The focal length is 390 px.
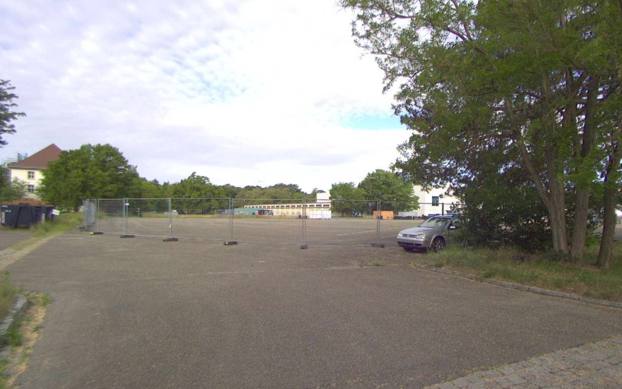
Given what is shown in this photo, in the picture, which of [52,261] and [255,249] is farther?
[255,249]

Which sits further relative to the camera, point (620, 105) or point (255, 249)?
point (255, 249)

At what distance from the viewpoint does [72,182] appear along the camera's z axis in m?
67.8

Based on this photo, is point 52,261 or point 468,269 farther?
point 52,261

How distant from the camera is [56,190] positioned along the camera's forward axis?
232ft

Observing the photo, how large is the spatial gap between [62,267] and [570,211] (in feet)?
43.1

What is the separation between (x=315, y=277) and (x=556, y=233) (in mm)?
6653

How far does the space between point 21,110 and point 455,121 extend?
88.5 meters

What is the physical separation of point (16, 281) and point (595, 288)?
37.6ft

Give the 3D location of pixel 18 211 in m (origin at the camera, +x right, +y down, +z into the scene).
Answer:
(-19.54, 1.11, 26.57)

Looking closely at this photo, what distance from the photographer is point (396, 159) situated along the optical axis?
12.5m

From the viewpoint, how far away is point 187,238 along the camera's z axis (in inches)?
756

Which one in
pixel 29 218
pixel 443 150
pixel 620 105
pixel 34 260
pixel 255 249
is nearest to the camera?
pixel 620 105

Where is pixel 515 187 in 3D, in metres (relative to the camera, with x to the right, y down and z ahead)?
(6.65, -0.21, 12.58)

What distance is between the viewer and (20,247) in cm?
1478

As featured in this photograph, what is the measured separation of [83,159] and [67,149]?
11.1ft

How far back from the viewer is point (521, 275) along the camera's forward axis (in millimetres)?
8445

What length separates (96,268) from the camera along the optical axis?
9.76 meters

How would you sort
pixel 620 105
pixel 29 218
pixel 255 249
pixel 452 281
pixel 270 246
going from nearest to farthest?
pixel 620 105 → pixel 452 281 → pixel 255 249 → pixel 270 246 → pixel 29 218

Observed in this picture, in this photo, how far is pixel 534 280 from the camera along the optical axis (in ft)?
27.0

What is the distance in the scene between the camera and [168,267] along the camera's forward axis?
9986 mm

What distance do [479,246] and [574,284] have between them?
4596 mm

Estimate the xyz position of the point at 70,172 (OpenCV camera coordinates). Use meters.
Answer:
(-41.12, -3.67, 68.10)
